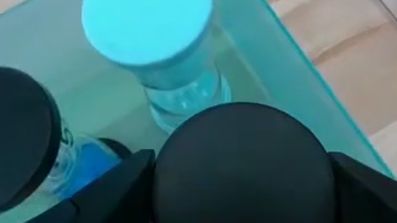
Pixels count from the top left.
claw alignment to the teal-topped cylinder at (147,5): Left by 0.028 m / up by 0.041 m.
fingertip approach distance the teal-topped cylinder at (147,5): 0.034 m.
